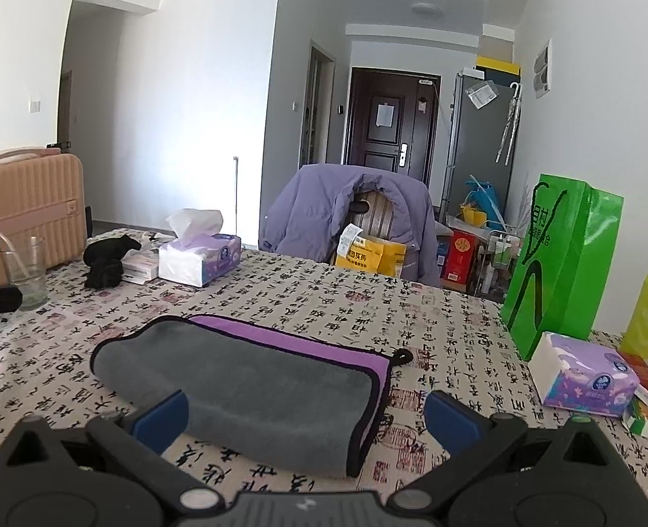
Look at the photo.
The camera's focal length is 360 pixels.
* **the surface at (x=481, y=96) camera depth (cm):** 259
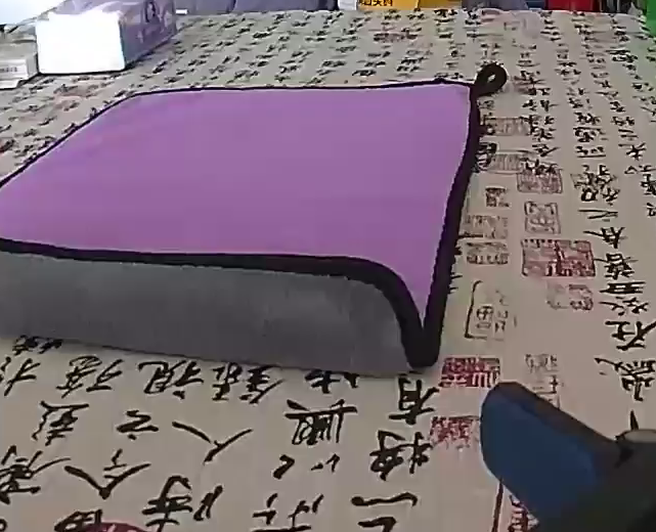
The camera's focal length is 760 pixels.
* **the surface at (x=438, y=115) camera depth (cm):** 51
